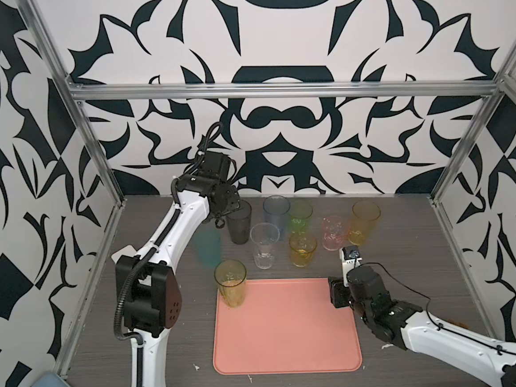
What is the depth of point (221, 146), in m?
1.136
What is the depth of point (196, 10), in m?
0.818
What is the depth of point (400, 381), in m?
0.835
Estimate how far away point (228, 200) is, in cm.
86.1
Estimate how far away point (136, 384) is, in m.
0.610
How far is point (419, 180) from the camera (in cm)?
123.8
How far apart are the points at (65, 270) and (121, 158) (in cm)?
41.5
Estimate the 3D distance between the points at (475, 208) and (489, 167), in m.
0.133
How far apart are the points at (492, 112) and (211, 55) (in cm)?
83.2
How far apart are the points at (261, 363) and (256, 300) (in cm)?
20.8
